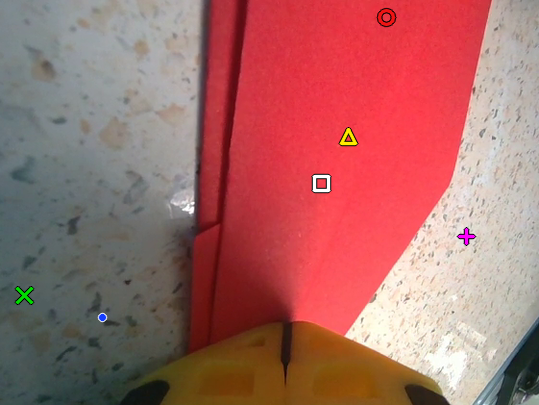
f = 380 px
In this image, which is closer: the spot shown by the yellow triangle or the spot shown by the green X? the spot shown by the green X
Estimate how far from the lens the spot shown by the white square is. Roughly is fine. 8 centimeters
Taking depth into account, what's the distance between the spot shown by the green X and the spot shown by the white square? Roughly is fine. 6 centimeters
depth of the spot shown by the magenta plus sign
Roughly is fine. 15 centimeters
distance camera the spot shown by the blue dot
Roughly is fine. 6 centimeters
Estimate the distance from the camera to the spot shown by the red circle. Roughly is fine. 8 centimeters
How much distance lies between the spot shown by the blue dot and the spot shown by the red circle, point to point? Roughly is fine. 8 centimeters
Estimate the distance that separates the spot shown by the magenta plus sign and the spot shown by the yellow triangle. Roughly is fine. 10 centimeters
